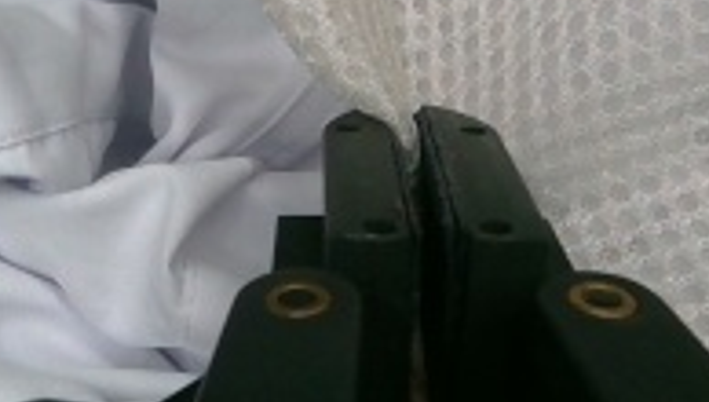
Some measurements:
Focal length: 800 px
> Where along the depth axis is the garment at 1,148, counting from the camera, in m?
0.134 m.
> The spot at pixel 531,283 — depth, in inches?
3.0 in.
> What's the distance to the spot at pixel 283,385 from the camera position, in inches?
2.4 in.
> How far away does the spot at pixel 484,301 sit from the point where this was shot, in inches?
3.0 in.
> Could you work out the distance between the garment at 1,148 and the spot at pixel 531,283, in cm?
9.8 cm.
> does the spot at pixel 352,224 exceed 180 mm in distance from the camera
No.
